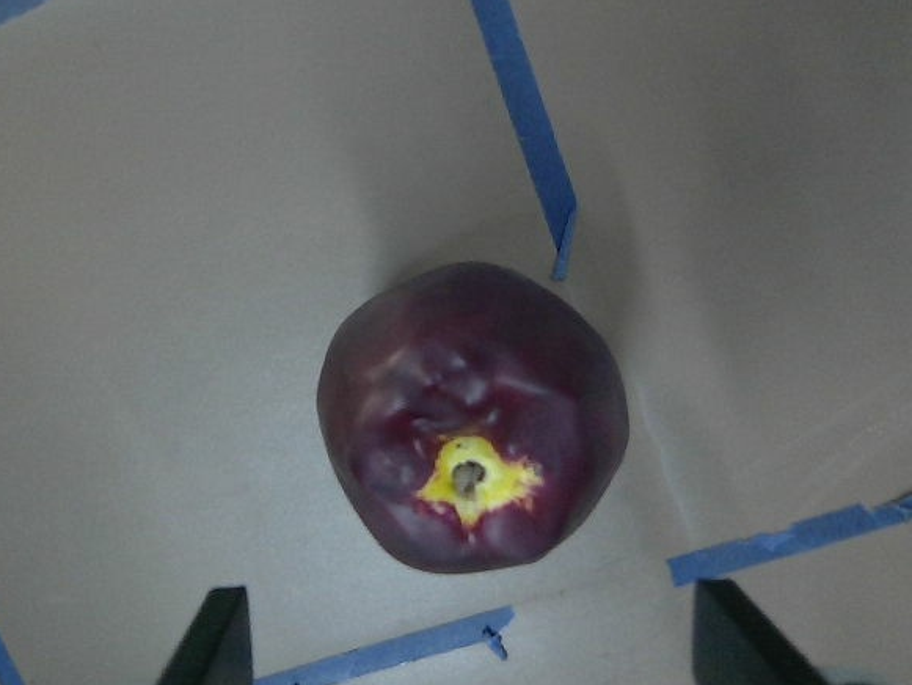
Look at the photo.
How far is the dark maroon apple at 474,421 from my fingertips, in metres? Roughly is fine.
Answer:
About 0.04 m.
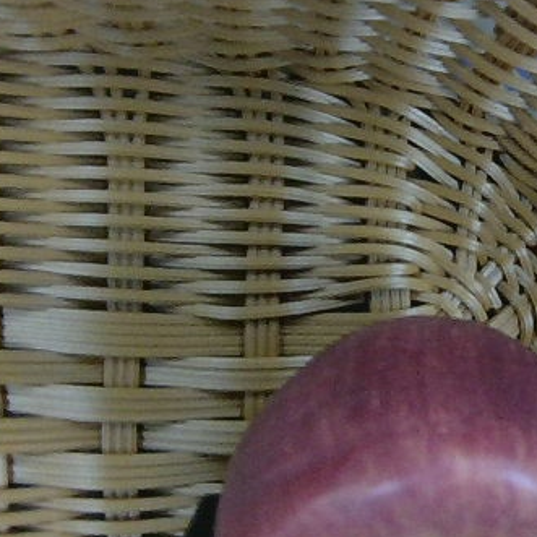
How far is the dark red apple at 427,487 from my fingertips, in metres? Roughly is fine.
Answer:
About 0.05 m.
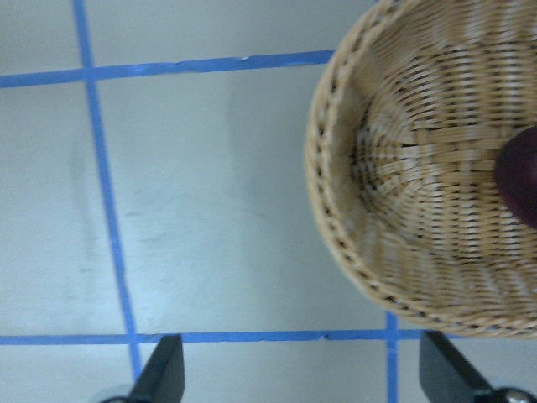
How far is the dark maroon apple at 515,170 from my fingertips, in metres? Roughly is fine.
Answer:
About 0.21 m.
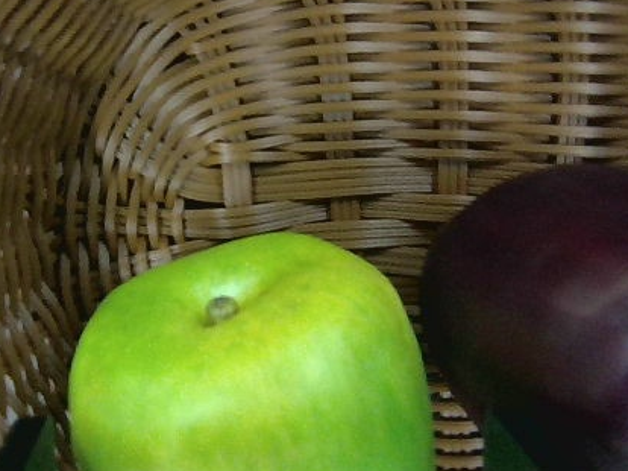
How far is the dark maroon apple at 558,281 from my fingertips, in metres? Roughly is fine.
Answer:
About 0.07 m.
